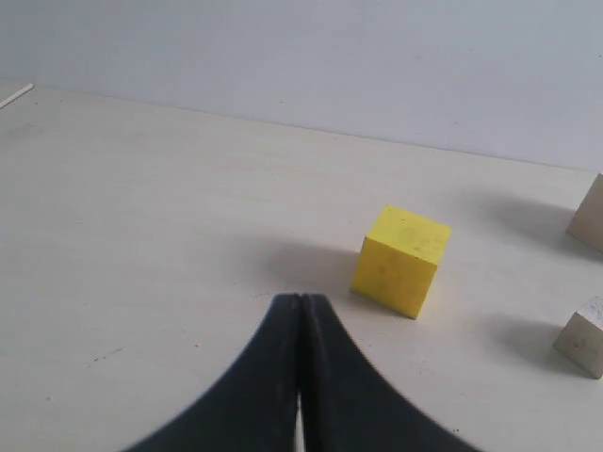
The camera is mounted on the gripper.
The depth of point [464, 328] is 38.9 cm.
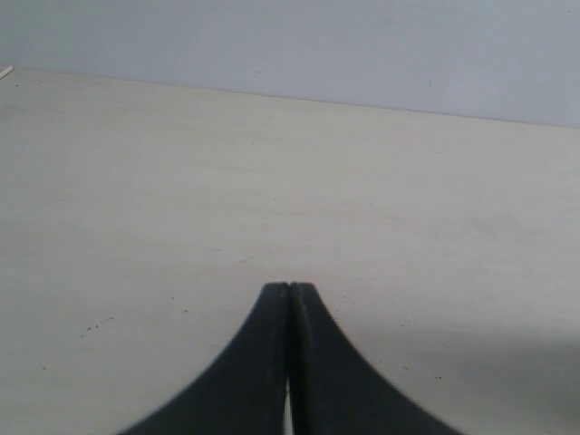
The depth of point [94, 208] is 41.2 cm.
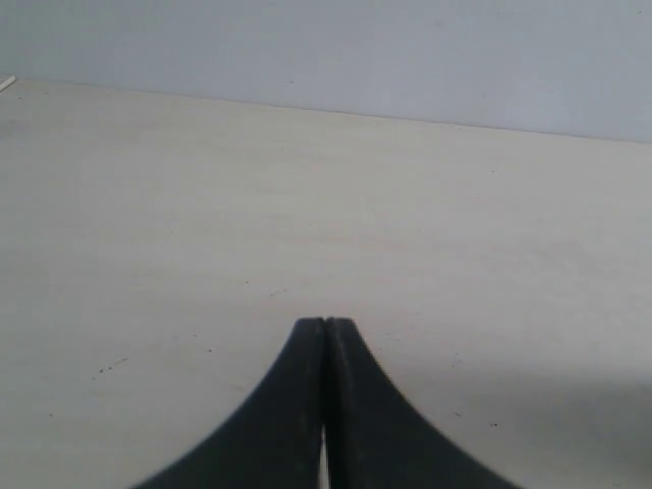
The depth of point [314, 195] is 49.9 cm.
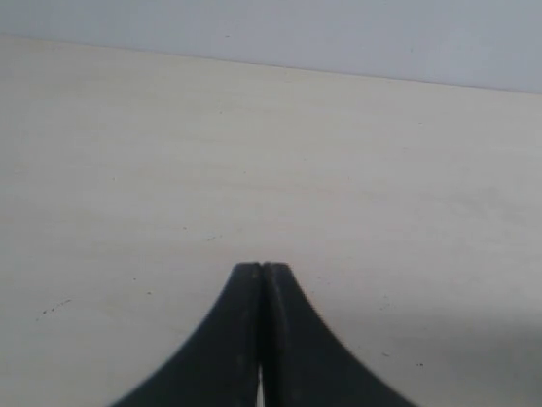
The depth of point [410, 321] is 34.6 cm.
